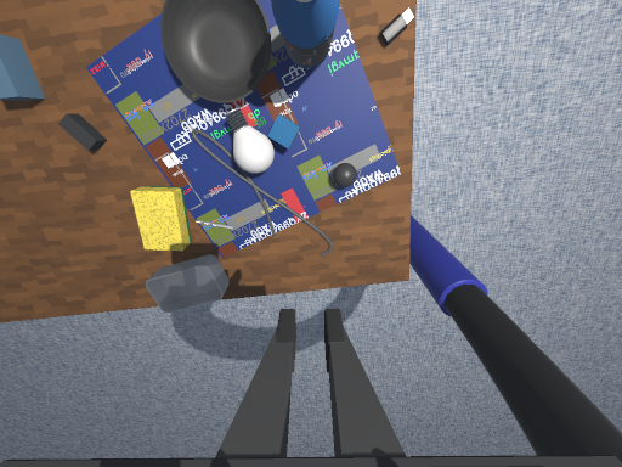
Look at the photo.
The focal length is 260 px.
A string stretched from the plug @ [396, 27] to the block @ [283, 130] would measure 0.2 m.
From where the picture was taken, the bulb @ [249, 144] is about 0.4 m away.
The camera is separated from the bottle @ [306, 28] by 0.2 m.
